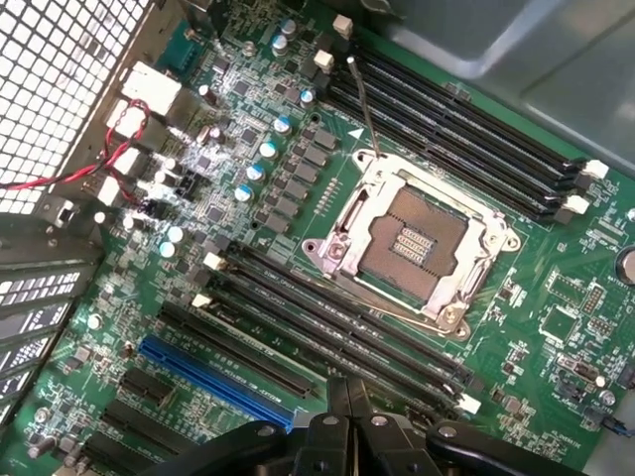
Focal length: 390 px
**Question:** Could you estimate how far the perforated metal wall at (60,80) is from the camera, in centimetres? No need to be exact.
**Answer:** approximately 15cm

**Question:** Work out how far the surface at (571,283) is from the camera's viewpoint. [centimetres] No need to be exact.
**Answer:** approximately 21cm

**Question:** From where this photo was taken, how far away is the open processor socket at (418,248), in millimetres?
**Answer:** approximately 212mm

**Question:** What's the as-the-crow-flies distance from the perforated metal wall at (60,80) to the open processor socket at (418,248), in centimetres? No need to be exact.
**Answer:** approximately 18cm

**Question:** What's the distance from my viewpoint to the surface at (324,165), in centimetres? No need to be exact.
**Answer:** approximately 21cm

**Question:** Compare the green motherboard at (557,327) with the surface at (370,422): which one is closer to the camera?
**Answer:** the surface at (370,422)

